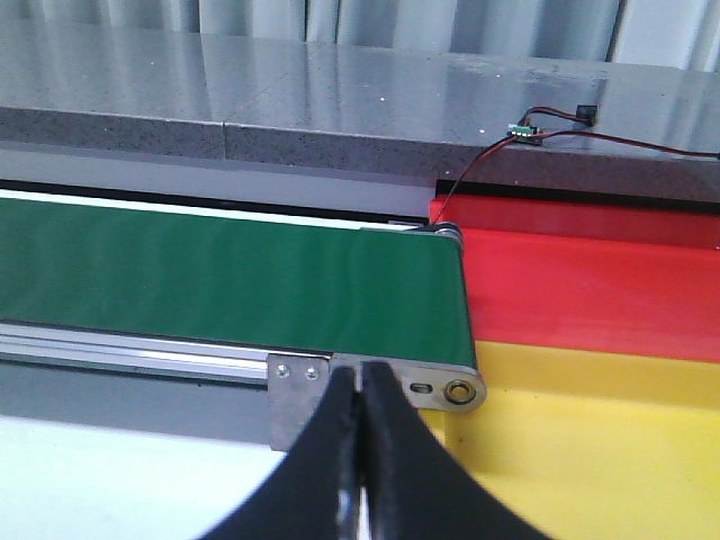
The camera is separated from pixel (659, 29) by 106.5cm.
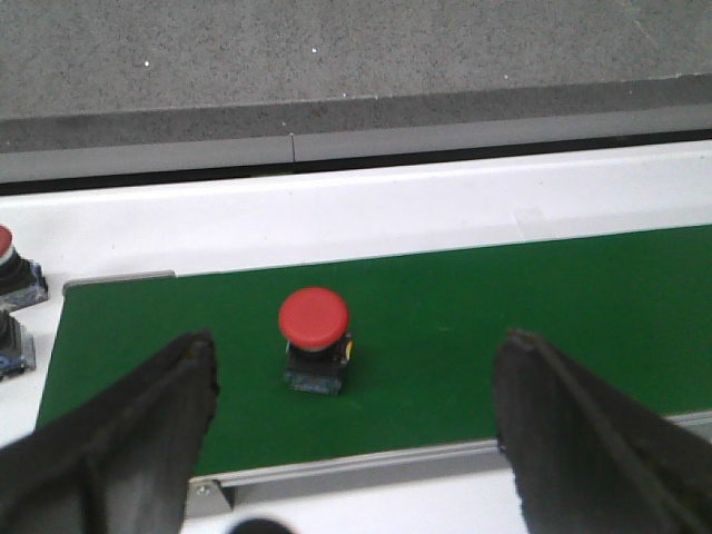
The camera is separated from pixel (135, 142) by 50.1cm.
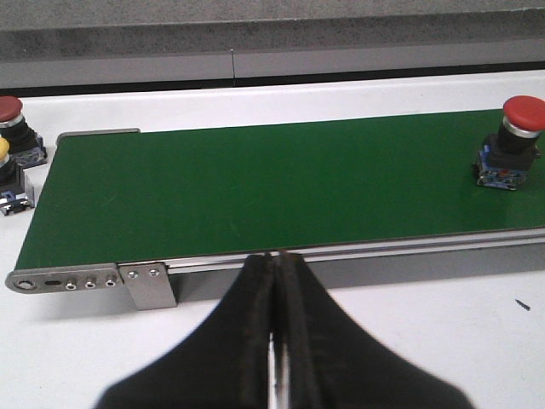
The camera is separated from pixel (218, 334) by 7.6cm.
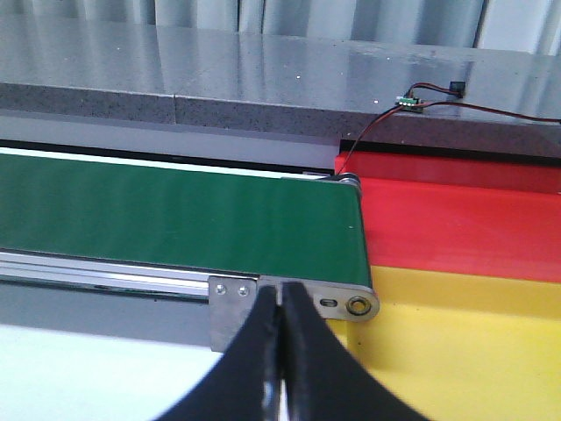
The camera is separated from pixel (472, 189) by 57.1cm.
